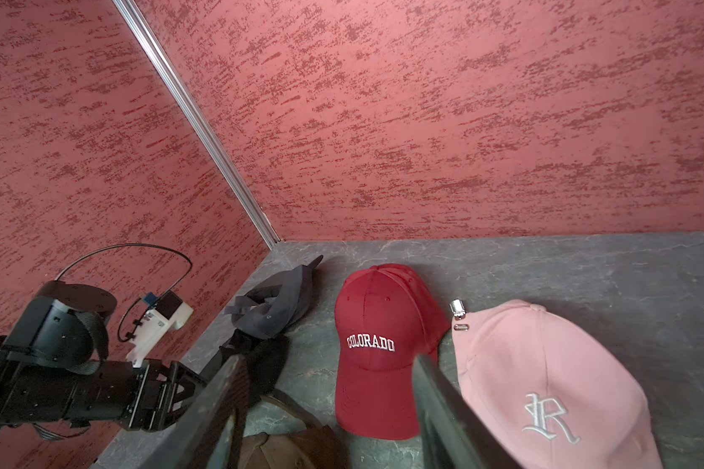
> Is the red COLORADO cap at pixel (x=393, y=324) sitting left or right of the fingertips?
Right, judging by the image.
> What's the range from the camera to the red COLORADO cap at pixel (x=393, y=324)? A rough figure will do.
Around 42 centimeters.
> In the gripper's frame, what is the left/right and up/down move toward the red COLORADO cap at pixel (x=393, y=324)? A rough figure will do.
Move the gripper 9 centimeters right and 24 centimeters down.
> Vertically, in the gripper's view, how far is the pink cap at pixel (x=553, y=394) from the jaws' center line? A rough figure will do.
20 centimeters down in the wrist view.
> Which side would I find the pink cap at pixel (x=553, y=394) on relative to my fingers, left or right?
I'd say right.
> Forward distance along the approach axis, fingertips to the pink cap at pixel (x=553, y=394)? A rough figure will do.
Approx. 12 centimeters.
